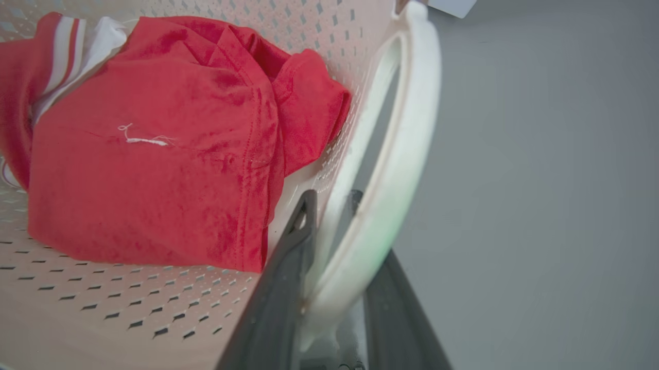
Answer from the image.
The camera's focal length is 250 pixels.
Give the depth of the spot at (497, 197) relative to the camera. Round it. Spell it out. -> thirty-one centimetres
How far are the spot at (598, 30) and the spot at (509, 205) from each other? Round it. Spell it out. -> forty-eight centimetres
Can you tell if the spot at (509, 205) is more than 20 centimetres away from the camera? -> yes
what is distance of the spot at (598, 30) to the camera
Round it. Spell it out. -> forty-seven centimetres
